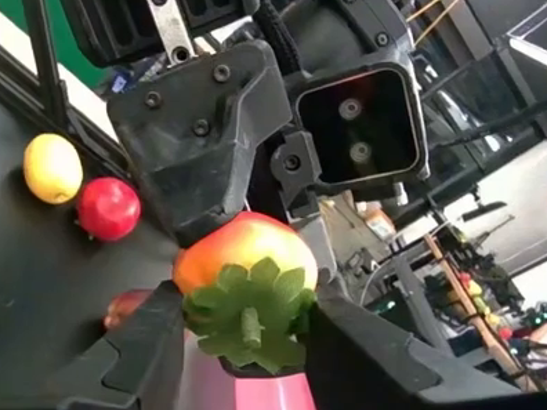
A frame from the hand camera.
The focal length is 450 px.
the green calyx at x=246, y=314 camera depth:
0.093 m.
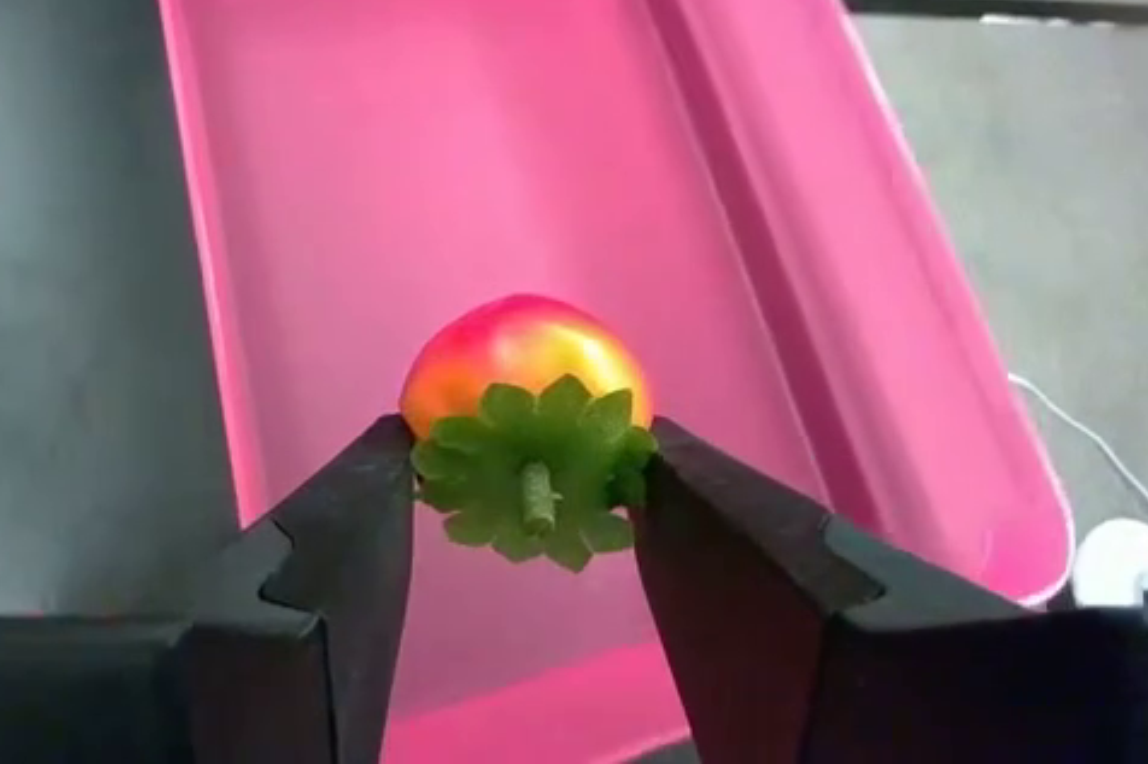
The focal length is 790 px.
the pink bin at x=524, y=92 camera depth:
0.264 m.
